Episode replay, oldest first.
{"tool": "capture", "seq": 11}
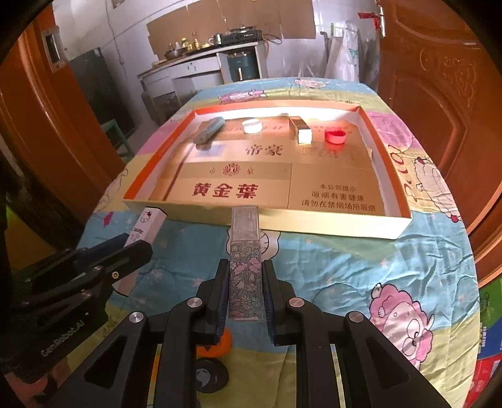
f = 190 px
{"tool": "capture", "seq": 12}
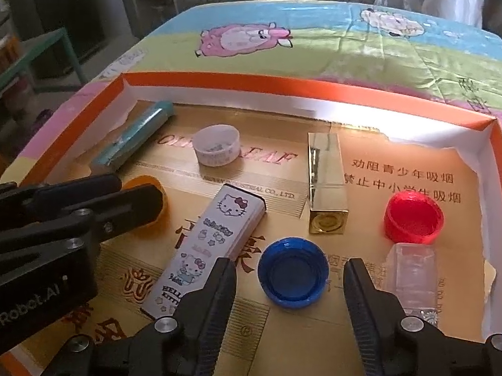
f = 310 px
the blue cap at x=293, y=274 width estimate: 30 millimetres.
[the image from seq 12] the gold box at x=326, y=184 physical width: 18 millimetres.
